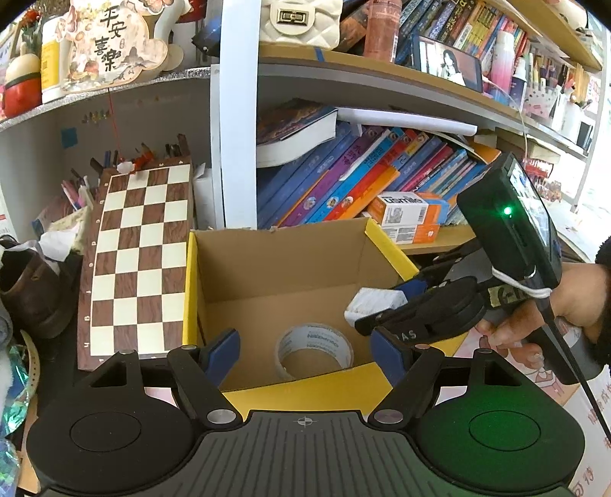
### Looking at this photo, is the orange-white usmile carton located at (408, 208) farther from the camera than the chessboard located at (141, 252)?
a: No b: Yes
b

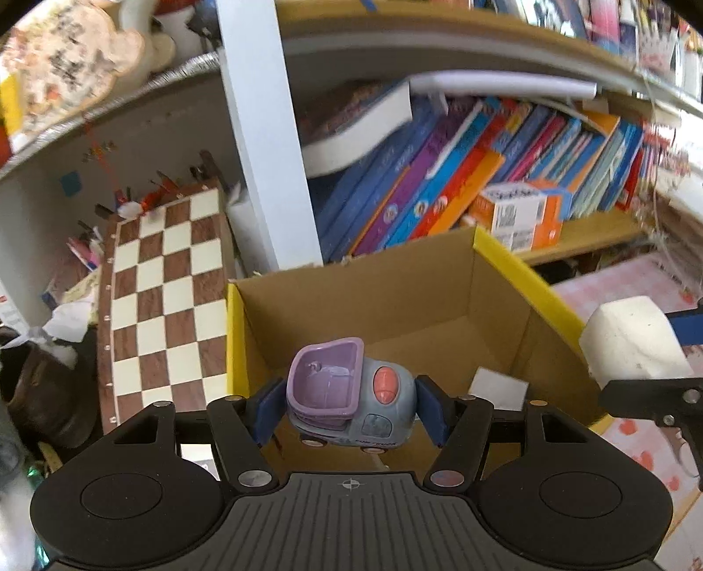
### Looking at this photo, is the blue-and-purple toy truck located at (349, 393) farther from the camera than the chessboard located at (164, 299)?
a: Yes b: No
b

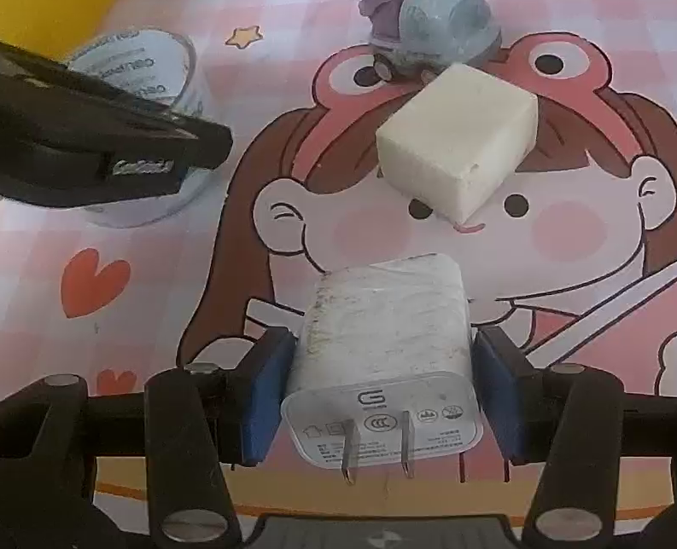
### Looking at this photo, is the white charger plug located at (380, 355) farther from the camera than the tape roll located at (145, 74)?
a: Yes b: No
b

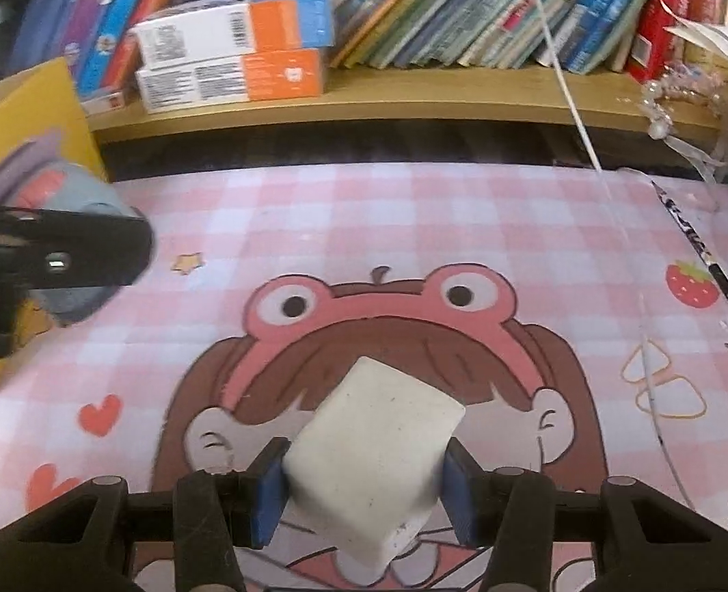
### Looking at this photo, is the white rectangular eraser block located at (378, 454) farther from the camera than point (318, 63)?
a: Yes b: No
b

